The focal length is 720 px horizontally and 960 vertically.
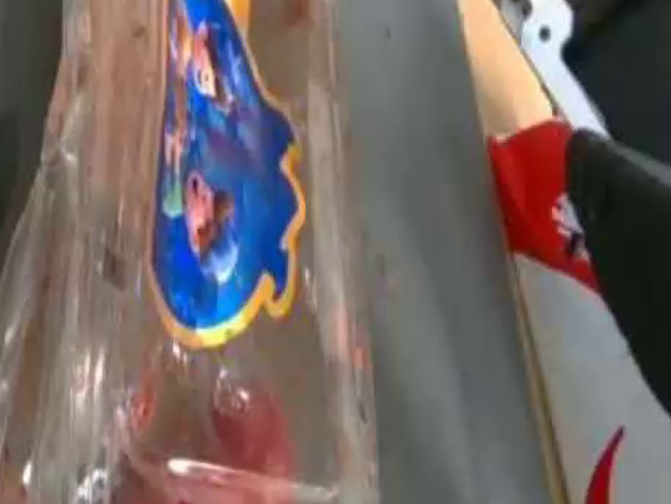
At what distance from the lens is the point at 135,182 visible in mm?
117

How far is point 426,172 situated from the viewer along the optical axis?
35.2 cm

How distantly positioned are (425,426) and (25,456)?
197 mm

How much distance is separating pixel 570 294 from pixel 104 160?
402 mm

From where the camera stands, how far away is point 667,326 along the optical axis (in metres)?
0.11

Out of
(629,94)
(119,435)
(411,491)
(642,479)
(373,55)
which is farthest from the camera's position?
(642,479)

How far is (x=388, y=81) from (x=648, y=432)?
0.22m

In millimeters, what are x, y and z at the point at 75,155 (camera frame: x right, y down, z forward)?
(-40, -11, 106)

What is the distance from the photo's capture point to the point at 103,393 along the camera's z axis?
0.10 m

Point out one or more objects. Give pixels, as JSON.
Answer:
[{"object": "box", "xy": [191, 210]}]

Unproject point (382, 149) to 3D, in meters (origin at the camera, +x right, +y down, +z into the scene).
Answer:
(0.019, -0.033, 0.309)

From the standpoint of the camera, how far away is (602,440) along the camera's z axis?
44.7 cm

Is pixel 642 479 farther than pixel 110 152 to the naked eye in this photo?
Yes

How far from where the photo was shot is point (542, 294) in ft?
1.58

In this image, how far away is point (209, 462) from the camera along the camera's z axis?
124 mm

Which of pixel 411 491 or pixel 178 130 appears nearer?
pixel 178 130

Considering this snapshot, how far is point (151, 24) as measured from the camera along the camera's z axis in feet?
0.42
